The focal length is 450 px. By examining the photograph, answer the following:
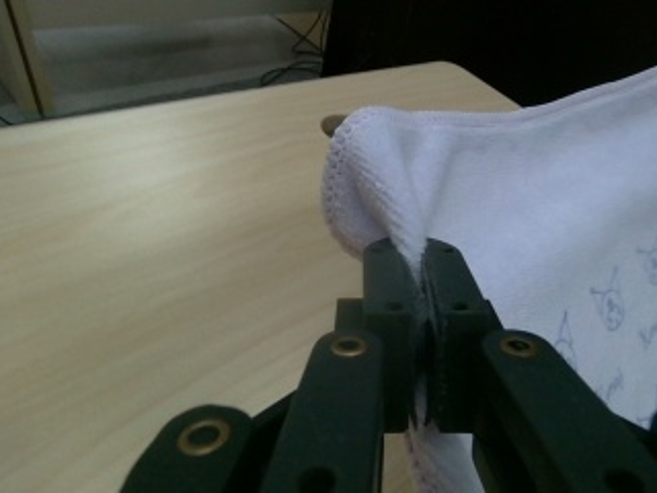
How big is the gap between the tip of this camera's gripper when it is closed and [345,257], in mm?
187

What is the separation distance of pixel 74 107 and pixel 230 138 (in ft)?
4.083

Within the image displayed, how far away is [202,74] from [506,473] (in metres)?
1.758

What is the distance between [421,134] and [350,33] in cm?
123.4

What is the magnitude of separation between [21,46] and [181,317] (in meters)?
1.291

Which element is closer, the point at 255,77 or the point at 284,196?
the point at 284,196

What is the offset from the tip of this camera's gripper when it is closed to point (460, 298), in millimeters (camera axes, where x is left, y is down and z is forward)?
(-5, 2, -33)

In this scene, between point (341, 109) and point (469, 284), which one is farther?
point (341, 109)

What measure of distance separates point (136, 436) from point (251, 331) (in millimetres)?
72

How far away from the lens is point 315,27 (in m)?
1.813

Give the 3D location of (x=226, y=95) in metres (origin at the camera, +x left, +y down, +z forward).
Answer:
(0.090, -0.135, 0.406)

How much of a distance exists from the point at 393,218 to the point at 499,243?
0.059 meters

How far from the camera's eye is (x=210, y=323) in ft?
0.811

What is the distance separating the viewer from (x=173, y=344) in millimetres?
235

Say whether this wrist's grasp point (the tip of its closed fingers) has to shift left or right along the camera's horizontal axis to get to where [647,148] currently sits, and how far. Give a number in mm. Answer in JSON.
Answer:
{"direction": "right", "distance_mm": 126}

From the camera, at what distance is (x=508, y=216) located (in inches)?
6.18

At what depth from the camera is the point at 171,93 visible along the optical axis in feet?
4.965

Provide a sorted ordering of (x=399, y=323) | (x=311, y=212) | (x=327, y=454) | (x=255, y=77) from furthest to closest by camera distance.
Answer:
1. (x=255, y=77)
2. (x=311, y=212)
3. (x=399, y=323)
4. (x=327, y=454)

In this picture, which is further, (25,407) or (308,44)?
(308,44)

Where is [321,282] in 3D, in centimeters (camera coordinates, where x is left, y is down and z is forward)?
(0.4, 2.3, 28.1)

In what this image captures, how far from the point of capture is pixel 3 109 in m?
1.302

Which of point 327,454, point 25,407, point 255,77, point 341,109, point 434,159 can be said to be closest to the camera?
point 327,454

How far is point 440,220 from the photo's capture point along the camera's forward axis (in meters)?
0.141

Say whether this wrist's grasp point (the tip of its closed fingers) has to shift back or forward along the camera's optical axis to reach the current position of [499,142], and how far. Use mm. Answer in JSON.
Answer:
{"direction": "forward", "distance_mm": 49}

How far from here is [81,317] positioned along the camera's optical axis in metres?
0.237

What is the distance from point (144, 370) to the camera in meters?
0.224

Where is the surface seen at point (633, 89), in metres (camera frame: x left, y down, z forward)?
(-0.141, -0.073, 0.194)
